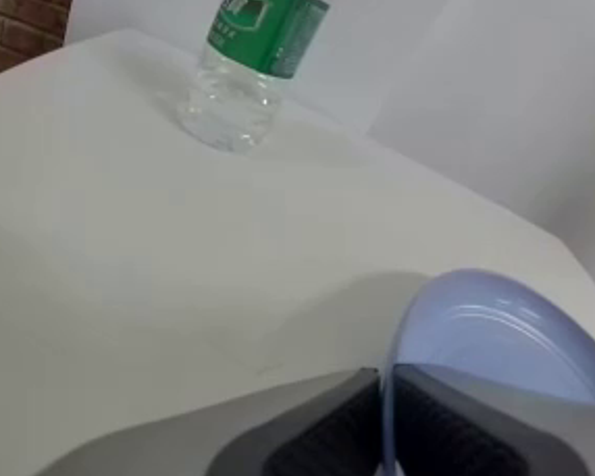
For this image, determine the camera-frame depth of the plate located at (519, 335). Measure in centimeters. The range from the camera to the plate located at (519, 335) is 17.8 centimeters.
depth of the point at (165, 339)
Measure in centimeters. The point at (165, 339) appears at a camera distance of 11.7 centimeters.
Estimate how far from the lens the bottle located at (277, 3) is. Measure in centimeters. The z-distance from the camera to the bottle located at (277, 3) is 15.1 centimeters.
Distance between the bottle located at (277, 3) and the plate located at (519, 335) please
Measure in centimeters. The bottle located at (277, 3) and the plate located at (519, 335) sit about 26.2 centimeters from each other.
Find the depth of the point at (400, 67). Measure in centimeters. The distance between the camera and the point at (400, 67) comes out to 33.0 centimeters.
